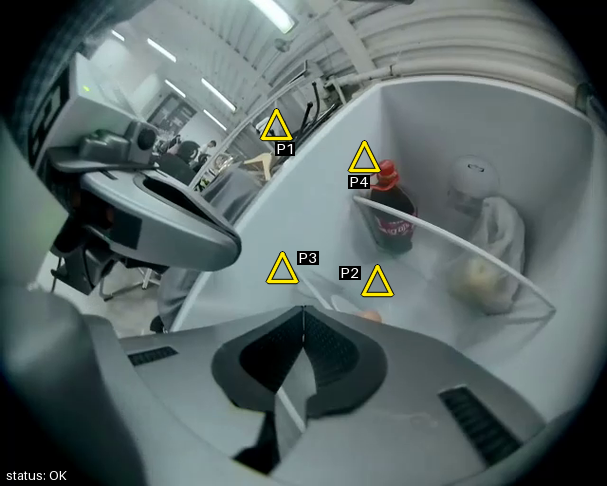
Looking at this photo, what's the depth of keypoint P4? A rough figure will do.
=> 26 cm
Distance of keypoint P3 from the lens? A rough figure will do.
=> 28 cm
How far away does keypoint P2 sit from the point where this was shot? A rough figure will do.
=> 44 cm
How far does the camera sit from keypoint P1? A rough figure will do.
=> 89 cm
